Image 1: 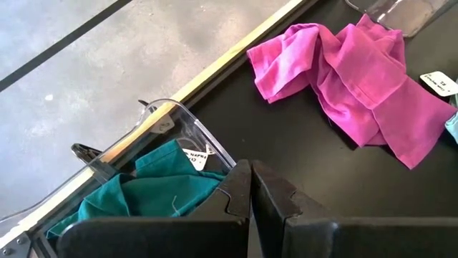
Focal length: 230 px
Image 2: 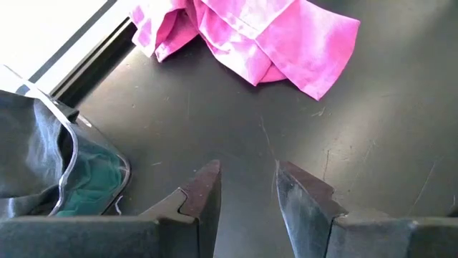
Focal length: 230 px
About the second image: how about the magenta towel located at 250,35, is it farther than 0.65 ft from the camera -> yep
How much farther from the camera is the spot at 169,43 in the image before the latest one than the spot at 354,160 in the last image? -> 4.0 ft
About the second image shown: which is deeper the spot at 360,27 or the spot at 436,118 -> the spot at 360,27
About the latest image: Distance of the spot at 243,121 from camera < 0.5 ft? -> nope
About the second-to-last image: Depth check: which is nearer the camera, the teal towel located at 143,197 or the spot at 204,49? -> the teal towel located at 143,197
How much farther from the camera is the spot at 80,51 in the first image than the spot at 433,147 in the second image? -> 4.1 ft
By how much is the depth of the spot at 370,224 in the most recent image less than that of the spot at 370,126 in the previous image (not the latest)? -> 0.9 ft
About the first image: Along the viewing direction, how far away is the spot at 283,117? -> 1.2 ft
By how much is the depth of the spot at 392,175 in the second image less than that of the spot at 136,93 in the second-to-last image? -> 3.7 ft
